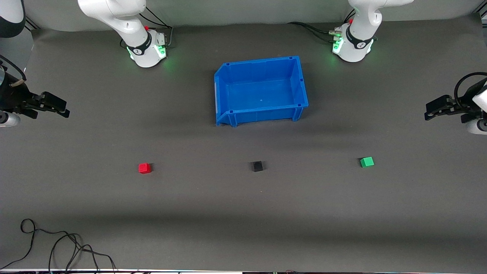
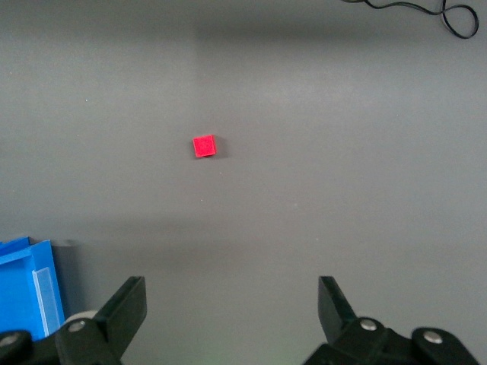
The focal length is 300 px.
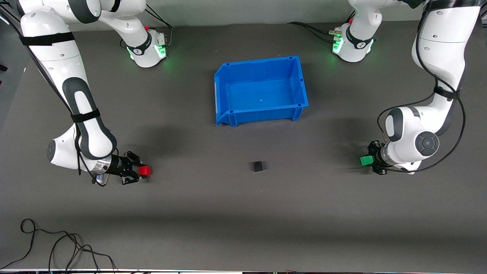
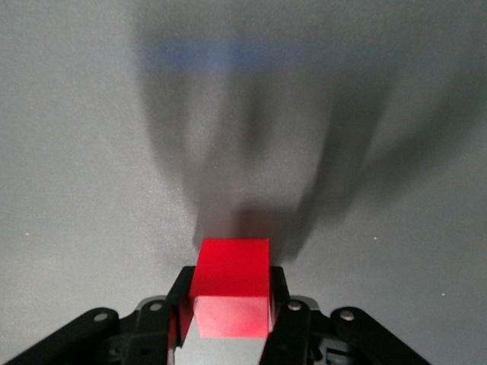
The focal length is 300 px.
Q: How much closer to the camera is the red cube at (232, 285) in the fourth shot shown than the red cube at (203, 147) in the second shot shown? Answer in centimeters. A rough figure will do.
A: 44 cm
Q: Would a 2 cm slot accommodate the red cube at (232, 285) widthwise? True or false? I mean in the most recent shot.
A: false
